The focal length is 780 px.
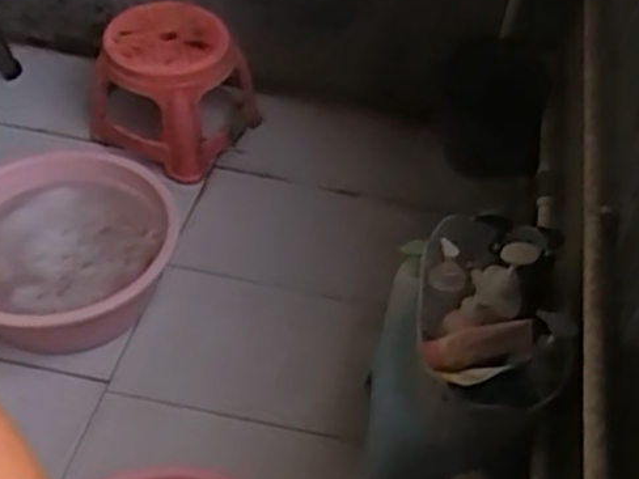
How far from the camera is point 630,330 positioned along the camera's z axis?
2.561 feet

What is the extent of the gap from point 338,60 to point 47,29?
659 millimetres

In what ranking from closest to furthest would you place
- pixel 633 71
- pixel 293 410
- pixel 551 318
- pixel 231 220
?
pixel 551 318 < pixel 633 71 < pixel 293 410 < pixel 231 220

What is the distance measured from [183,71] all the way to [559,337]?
2.946 feet

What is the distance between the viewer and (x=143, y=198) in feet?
4.726

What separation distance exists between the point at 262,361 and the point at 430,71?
717 mm

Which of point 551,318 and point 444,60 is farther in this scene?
point 444,60

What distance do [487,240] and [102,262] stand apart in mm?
655

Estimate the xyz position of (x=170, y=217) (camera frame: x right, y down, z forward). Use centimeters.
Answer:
(-25.8, -3.8, 140.8)

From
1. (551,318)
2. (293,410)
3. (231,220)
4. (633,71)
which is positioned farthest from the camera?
(231,220)

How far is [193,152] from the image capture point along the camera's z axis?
5.188 ft

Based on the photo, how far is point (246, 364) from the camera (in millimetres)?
1443

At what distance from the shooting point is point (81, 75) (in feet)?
5.930

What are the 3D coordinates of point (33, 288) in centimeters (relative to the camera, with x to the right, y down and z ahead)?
(-46.3, 7.9, 133.8)

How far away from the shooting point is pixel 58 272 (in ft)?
4.449

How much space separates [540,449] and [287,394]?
508mm

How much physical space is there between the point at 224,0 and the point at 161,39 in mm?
213

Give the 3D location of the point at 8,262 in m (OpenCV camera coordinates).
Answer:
(-0.513, 0.037, 1.370)

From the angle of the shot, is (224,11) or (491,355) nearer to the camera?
(491,355)

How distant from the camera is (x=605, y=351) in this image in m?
0.827

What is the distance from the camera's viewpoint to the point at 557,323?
975mm

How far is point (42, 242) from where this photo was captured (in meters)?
1.390

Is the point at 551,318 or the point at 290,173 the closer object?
the point at 551,318
